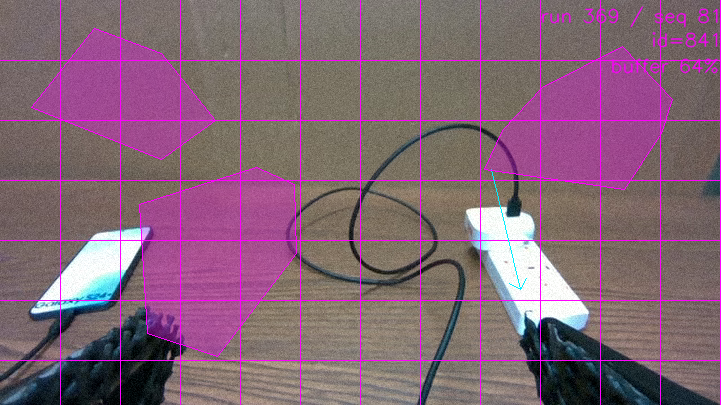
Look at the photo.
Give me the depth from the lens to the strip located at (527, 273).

about 36.4 centimeters

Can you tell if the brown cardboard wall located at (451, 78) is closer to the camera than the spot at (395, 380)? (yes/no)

no

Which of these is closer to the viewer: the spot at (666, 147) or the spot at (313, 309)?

the spot at (313, 309)

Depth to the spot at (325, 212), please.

about 55.0 centimeters

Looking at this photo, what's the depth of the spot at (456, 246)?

about 45.6 centimeters

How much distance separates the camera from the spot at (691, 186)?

about 57.1 centimeters

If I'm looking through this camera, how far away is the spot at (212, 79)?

about 58.9 centimeters

